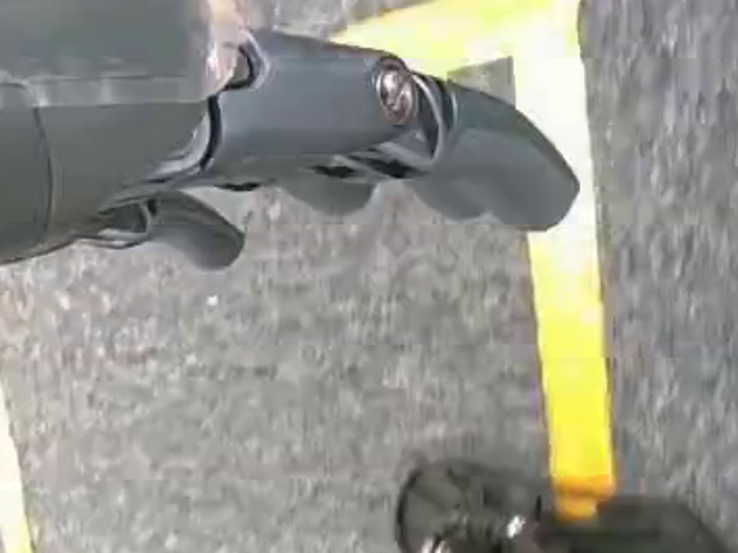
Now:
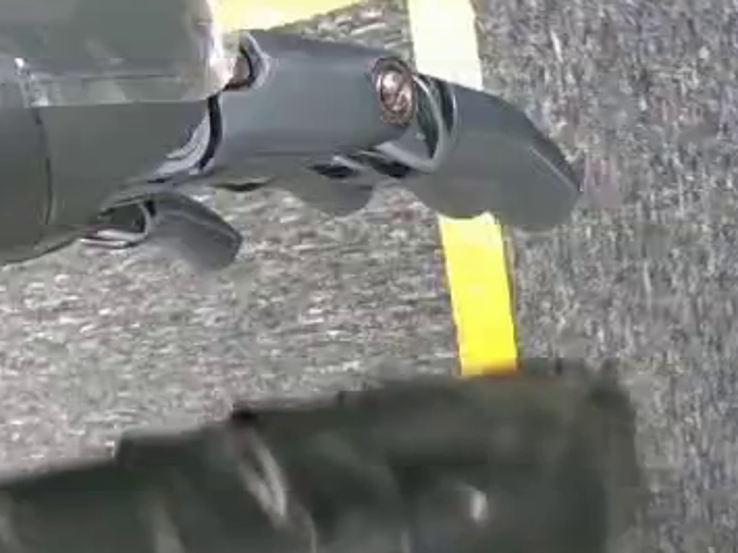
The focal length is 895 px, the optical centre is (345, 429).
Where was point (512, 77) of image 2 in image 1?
[620, 143]
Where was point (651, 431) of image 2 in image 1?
out of view
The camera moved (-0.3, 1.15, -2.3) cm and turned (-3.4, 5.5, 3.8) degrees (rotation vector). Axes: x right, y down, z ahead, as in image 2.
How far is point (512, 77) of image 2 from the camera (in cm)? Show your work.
In image 1: (620, 143)
Lens distortion: small
Corrected for the turn = (620, 143) rotated by (3.4, -5.5, -3.8) degrees = (512, 76)
Shift in y = 76 - 77 = -1 px, too small to triangulate
Estimated depth ≈ 61.5 cm
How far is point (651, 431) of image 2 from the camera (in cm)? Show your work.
In image 1: out of view, so can't triangulate
Estimated depth ≈ 64.7 cm
